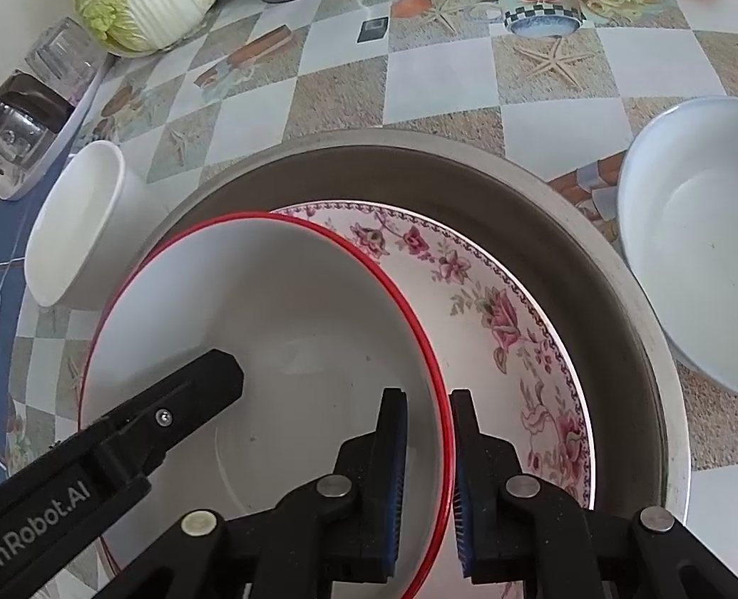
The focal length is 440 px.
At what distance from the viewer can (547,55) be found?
0.208 metres

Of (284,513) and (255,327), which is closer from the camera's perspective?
(284,513)

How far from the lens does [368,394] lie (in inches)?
5.50

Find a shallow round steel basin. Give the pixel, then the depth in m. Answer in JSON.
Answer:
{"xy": [659, 355], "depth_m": 0.097}

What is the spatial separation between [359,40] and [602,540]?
0.306 m

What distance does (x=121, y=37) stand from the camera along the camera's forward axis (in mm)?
328

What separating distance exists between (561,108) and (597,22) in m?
0.082

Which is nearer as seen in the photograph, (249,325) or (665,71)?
(249,325)

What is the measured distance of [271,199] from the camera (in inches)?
6.62

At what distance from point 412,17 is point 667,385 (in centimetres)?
27.5

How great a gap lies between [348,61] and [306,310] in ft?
0.666

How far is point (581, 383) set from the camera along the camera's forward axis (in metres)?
0.107

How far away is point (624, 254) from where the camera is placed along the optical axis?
11.3 centimetres

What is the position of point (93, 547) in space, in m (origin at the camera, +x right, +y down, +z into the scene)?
(-0.199, 0.173, 0.226)

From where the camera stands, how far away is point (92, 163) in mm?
257

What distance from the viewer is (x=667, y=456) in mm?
89

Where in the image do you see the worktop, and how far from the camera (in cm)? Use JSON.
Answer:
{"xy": [446, 84], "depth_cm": 22.7}

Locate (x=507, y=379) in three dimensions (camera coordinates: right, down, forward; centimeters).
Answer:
(4.3, 2.5, 13.1)
